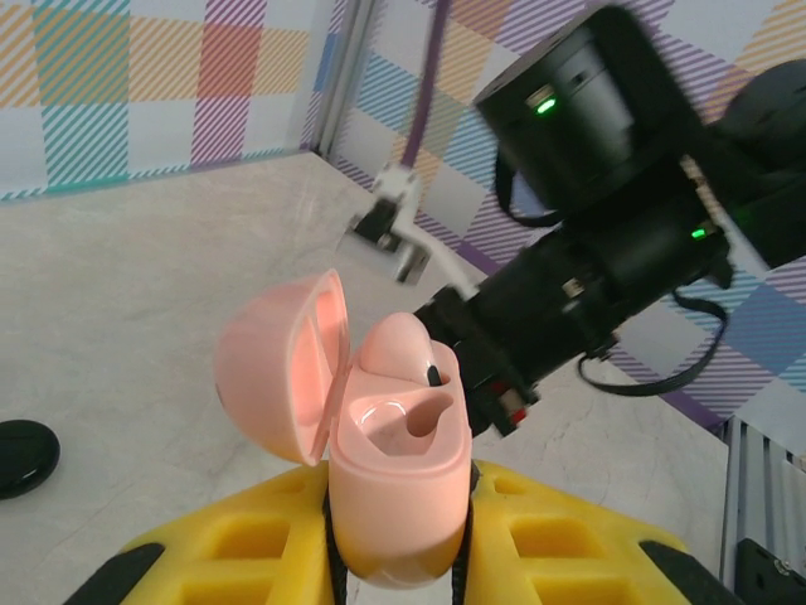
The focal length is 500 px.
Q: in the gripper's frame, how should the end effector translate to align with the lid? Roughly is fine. 2 centimetres to the left, 4 centimetres up.
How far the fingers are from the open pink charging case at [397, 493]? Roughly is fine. 3 centimetres.
